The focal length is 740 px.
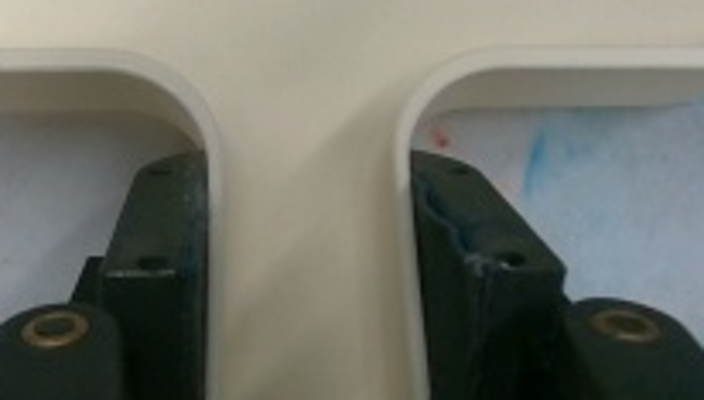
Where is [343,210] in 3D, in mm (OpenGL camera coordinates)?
(-2, -2, -107)

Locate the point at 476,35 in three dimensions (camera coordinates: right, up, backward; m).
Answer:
(0.018, 0.025, -0.117)

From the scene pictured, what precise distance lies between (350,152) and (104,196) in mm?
40

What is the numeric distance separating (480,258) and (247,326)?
3.9 cm

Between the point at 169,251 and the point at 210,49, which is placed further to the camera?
the point at 210,49

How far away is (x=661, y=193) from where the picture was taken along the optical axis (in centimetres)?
12.6

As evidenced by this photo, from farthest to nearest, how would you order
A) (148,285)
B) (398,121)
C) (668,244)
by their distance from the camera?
1. (668,244)
2. (398,121)
3. (148,285)

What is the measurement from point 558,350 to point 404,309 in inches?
0.93

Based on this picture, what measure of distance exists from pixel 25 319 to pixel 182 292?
1.5cm

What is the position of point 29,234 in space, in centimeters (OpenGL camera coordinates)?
(-5.1, -0.5, -11.2)

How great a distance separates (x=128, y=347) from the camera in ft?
0.23

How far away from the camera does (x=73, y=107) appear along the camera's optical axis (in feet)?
0.32

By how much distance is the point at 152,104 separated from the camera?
97 millimetres

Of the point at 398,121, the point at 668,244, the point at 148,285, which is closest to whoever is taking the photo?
the point at 148,285

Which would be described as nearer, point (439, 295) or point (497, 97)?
point (439, 295)

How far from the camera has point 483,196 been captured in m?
0.09

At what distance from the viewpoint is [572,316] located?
0.07 m

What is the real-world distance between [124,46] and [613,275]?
0.08 meters

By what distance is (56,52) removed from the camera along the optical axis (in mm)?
86

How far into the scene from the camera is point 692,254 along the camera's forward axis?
124 mm

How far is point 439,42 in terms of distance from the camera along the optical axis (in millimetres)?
117
